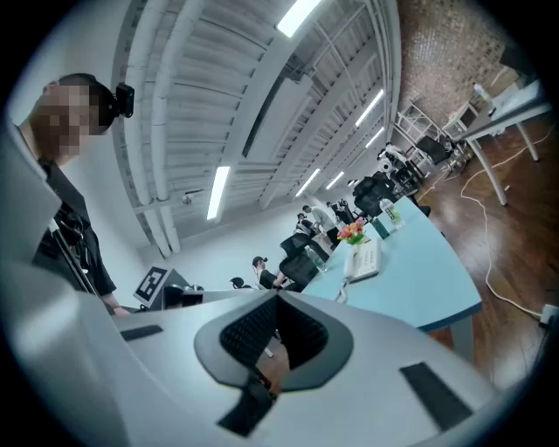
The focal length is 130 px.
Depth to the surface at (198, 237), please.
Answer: around 280 centimetres
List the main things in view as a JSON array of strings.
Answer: ["people", "table", "flowers", "bottles", "white device on the table", "office chairs", "ceiling lights", "ceiling pipes", "brick wall", "wooden floor", "white cable", "gripper"]
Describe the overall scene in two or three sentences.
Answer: This is a wide, tilted fisheye view of an indoor workspace with a white beamed ceiling, long bright lights and a wooden floor. A table with flowers and bottles stands in the middle, and several people are in the background. A person wearing a head-mounted device is close by on the left, and parts of the gripper fill the bottom of the view.
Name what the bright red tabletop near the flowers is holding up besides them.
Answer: The tabletop is light blue, not red; it also holds bottles and a white device.
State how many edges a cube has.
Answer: 12 edges
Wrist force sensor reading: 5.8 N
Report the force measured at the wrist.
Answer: The wrist force sensor reads 5.8 N.
